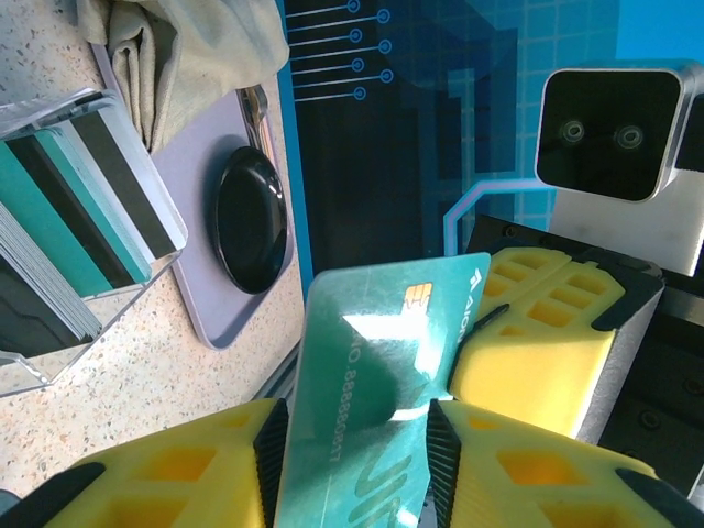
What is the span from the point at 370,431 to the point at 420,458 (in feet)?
0.090

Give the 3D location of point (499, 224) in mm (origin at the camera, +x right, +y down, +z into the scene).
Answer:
(62, -16, 178)

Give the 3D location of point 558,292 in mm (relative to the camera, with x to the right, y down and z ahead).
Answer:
(59, 8, 123)

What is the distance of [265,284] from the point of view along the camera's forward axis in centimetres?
46.1

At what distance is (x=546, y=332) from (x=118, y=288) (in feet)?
0.711

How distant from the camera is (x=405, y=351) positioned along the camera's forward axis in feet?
0.285

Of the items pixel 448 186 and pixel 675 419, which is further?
pixel 448 186

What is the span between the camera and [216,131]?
40.5cm

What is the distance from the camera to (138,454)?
0.213 feet

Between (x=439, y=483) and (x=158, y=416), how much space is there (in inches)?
12.19

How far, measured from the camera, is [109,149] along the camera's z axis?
20.7 centimetres

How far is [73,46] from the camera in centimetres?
26.2

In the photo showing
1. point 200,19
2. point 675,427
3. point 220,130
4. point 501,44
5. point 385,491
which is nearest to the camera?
point 385,491

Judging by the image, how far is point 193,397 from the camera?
1.233 ft

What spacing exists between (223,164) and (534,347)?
0.375 metres

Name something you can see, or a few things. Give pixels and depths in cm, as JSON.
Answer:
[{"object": "teal credit card", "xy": [374, 352], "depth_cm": 8.0}]

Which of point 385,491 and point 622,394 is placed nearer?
point 385,491

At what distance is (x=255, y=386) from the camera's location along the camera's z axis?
48.8 centimetres
